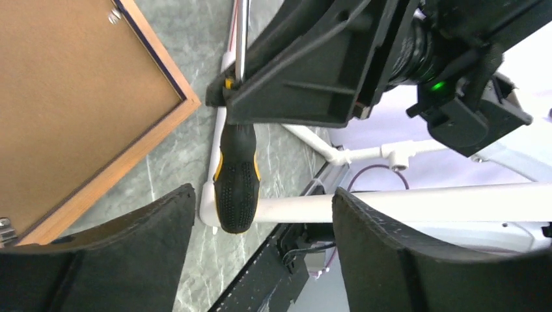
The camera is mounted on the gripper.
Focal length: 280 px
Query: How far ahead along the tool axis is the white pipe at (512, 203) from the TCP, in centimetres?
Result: That'd be 1.4 cm.
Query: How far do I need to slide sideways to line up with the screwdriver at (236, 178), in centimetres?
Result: About 1.7 cm to the left.
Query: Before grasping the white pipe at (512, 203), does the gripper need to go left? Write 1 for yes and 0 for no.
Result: 0
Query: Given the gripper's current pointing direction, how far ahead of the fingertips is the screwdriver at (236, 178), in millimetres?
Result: Estimated 16 mm.
